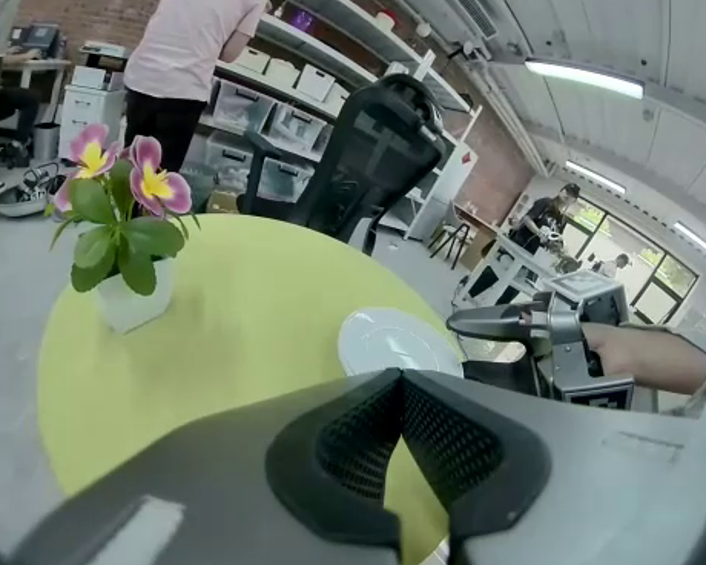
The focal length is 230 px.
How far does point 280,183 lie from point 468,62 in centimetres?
280.3

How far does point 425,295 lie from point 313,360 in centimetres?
182.6

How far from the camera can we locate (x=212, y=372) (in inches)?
7.16

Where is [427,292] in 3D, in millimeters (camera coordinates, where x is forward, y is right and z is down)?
(1987, 656, 95)

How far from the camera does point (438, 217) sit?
9.955 feet

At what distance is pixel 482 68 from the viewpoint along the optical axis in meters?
1.878

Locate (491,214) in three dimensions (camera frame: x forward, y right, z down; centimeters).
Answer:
(435.3, 302.2, -149.2)

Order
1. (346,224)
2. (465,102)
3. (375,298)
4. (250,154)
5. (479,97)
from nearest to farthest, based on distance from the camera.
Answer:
(375,298) < (346,224) < (250,154) < (465,102) < (479,97)

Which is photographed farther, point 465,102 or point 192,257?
point 465,102

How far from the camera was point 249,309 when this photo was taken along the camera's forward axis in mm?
250

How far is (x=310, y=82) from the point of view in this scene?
1430mm

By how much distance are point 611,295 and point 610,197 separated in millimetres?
6089

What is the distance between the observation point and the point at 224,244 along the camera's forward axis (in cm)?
31.1

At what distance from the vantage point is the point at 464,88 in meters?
2.361

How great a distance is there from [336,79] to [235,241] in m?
2.461

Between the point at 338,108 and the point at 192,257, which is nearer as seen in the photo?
the point at 192,257

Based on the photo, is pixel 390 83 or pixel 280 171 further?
pixel 280 171

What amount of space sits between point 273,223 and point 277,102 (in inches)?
66.05

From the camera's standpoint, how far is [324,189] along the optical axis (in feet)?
2.234

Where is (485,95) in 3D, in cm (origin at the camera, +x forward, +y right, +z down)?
(247.4, 190.1, -283.8)

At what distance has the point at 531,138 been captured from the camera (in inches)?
127.04

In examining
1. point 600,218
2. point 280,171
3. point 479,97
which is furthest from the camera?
point 600,218

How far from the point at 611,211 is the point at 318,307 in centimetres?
623.4
